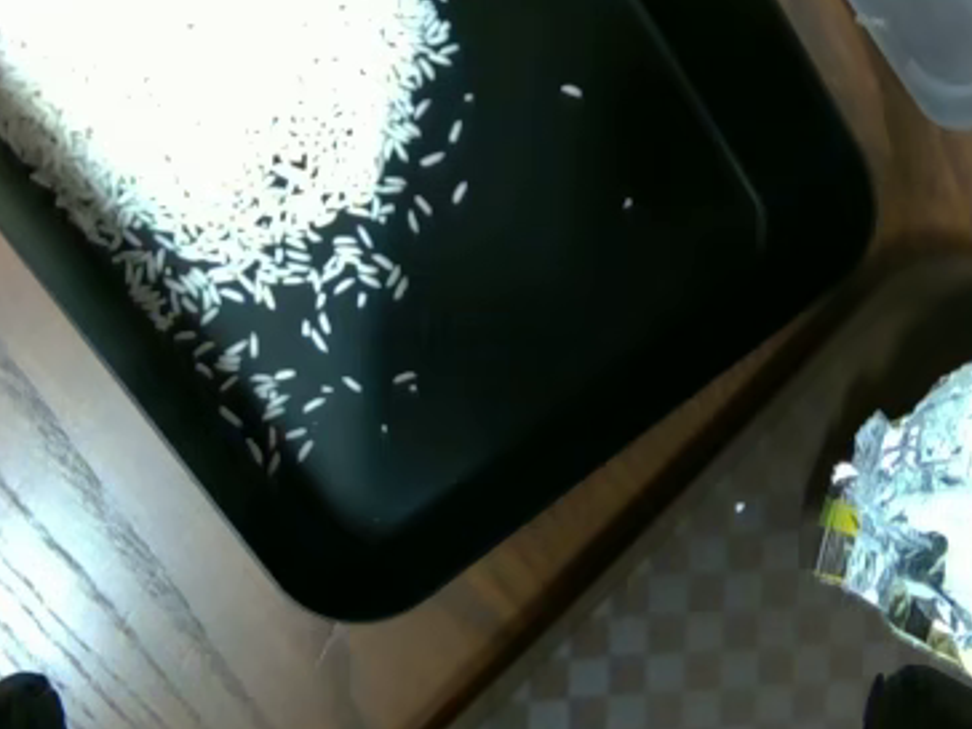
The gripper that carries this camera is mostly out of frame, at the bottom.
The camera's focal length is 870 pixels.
How far must the end effector move forward until its tips are level with the black tray @ 591,303? Answer: 17.3 centimeters.
Check: the black tray @ 591,303 lies to the left of the end effector? True or false? Answer: False.
